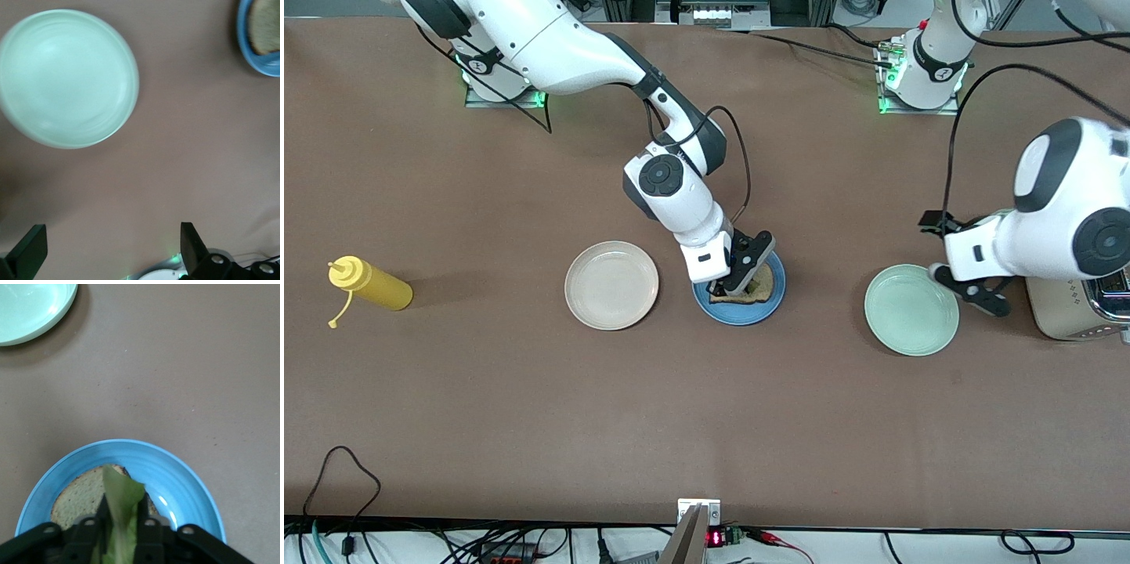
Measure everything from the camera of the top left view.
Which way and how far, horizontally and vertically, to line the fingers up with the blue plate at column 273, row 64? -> right 26.1 cm, then up 17.8 cm
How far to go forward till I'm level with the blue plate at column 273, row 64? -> approximately 24.3 cm
